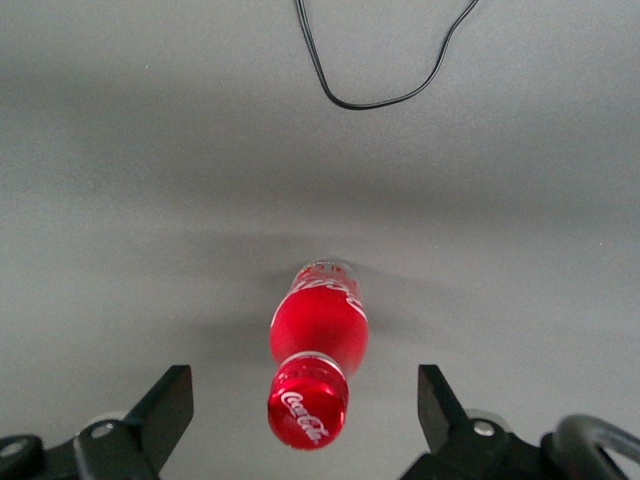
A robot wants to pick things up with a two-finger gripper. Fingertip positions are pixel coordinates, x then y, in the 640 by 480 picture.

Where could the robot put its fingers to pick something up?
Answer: [[251, 364], [373, 382]]

